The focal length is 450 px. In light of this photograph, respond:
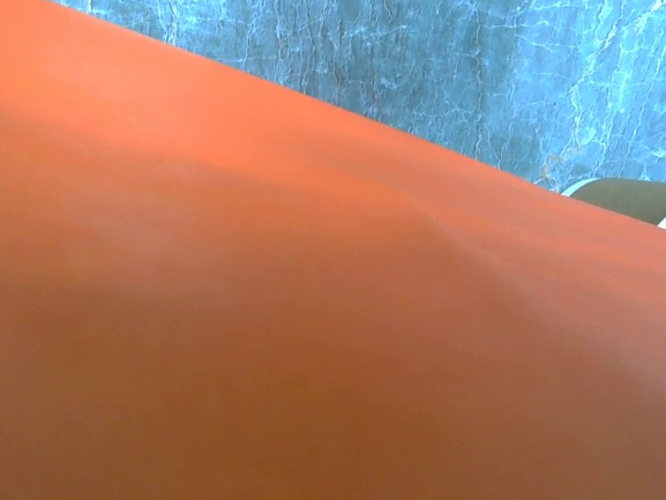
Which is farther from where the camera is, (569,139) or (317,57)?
(569,139)

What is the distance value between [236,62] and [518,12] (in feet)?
0.53

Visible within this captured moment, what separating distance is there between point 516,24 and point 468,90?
44 millimetres

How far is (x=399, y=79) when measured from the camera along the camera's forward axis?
0.26m

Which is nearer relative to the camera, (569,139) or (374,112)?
(374,112)

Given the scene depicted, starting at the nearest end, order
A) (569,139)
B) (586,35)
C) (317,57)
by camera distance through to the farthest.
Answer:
(317,57) → (586,35) → (569,139)

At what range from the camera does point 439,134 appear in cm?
27.2

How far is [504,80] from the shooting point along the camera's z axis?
0.878 ft

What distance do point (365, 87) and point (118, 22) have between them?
13.3cm

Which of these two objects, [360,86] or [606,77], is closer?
[360,86]

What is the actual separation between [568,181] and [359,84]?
154mm

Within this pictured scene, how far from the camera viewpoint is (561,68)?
27.1cm

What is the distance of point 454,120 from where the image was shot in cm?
27.1

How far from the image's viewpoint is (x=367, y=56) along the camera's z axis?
25.0 cm

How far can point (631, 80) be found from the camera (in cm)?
28.1

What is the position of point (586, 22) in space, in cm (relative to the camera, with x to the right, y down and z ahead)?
(14.9, -13.3, 26.4)

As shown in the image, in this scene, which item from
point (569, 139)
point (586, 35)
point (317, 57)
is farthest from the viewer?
point (569, 139)

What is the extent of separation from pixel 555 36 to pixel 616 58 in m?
0.04

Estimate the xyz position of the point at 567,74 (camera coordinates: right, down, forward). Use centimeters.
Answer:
(14.1, -10.6, 27.3)

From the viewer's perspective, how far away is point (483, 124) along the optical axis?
27.4cm

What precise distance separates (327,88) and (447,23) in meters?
0.08

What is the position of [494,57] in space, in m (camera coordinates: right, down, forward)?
(0.094, -0.112, 0.262)

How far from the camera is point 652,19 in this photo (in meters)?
0.27
